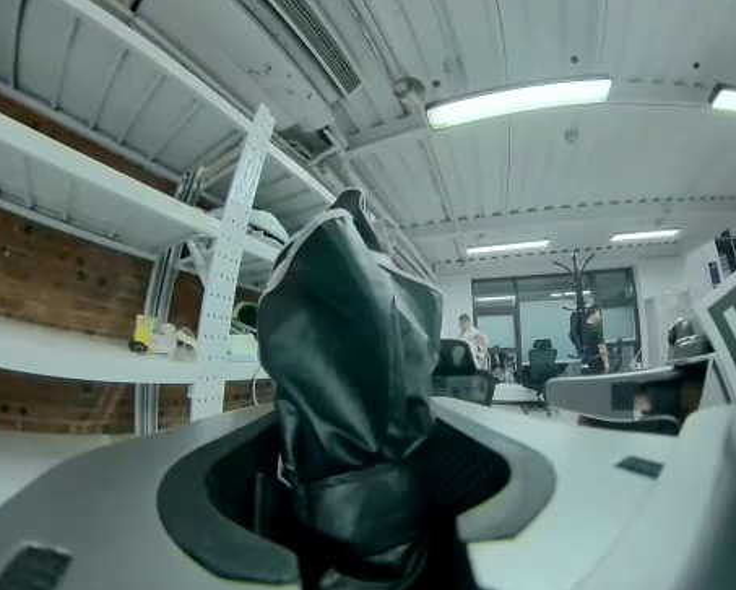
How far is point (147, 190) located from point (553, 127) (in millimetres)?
2746

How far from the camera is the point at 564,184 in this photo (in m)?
2.304

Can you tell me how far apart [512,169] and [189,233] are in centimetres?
286.6

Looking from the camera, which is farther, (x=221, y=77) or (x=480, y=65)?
(x=480, y=65)

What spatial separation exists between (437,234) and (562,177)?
176.7 centimetres

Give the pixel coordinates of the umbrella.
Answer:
(346,340)

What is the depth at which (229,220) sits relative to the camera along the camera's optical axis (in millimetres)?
674

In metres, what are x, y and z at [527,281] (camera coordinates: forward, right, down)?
(4.546, 3.231, -0.234)

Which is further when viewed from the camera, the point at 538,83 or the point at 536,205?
the point at 536,205

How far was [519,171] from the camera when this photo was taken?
2.245 m

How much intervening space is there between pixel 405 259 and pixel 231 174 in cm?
318.6

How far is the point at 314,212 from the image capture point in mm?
1357

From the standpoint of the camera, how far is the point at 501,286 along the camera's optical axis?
4718 mm

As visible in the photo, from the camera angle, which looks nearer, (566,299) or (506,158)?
(506,158)

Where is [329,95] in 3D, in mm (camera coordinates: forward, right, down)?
(1286, -236, -1283)

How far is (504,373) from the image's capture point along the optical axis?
4339mm

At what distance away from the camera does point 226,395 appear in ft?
4.178

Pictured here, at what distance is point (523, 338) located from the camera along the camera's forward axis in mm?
4351
